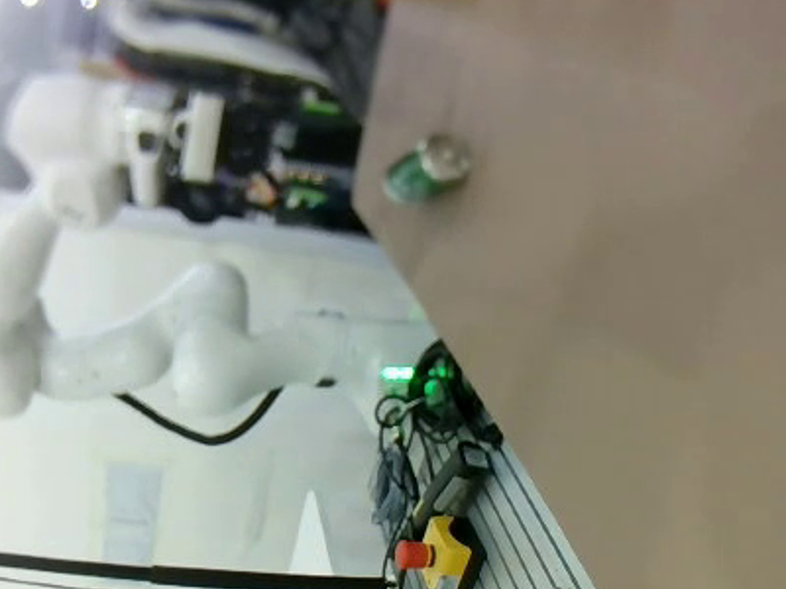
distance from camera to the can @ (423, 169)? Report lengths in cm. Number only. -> 69.6
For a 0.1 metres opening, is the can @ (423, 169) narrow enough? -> yep
